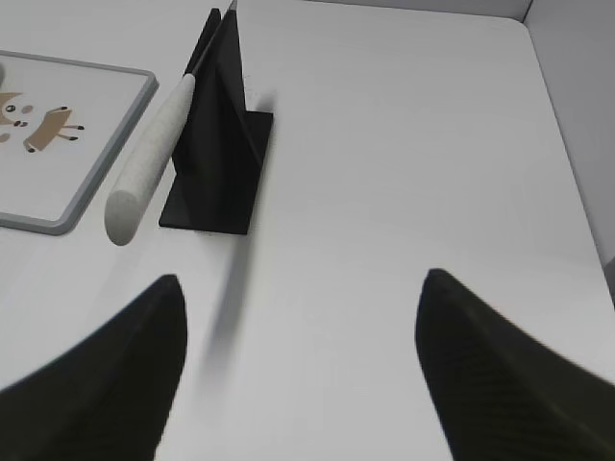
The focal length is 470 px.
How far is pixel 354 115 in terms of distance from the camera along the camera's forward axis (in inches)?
20.29

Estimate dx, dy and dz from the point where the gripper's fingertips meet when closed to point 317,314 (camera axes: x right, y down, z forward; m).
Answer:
(0.008, 0.056, 0.254)

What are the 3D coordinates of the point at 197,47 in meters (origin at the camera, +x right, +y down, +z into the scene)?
(-0.087, -0.129, 0.369)

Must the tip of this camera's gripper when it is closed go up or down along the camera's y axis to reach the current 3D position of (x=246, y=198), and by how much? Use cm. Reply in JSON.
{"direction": "up", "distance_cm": 3.9}

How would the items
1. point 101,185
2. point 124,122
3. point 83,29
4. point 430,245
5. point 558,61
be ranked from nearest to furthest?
point 430,245, point 101,185, point 124,122, point 558,61, point 83,29

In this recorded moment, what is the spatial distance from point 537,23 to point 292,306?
48.9 cm

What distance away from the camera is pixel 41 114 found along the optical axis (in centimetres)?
49.2

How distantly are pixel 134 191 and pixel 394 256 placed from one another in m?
0.23

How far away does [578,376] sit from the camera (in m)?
0.07

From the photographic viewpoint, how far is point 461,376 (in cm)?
9.5

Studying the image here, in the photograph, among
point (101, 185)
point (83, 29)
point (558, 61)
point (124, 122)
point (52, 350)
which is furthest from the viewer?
point (83, 29)

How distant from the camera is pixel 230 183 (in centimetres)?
44.1

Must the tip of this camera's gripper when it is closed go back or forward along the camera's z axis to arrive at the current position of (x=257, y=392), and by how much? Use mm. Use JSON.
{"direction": "forward", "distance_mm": 217}

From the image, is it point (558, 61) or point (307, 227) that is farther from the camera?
point (558, 61)

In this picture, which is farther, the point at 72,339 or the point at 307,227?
the point at 307,227

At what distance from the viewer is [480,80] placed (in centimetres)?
55.7

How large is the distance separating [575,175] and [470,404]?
1.502 feet

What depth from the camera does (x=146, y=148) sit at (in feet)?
0.89

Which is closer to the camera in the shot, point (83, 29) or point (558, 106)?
point (558, 106)

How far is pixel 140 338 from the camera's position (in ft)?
0.29

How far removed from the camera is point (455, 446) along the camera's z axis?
0.10 m

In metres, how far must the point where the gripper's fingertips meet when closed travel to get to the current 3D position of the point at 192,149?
0.24

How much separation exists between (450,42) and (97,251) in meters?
0.48

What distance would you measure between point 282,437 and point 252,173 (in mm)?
236

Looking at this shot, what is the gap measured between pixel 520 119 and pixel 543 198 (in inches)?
4.31

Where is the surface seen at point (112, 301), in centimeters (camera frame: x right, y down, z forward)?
(-15.6, 7.0, 37.6)

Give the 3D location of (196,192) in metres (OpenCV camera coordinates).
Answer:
(-0.091, -0.016, 0.383)
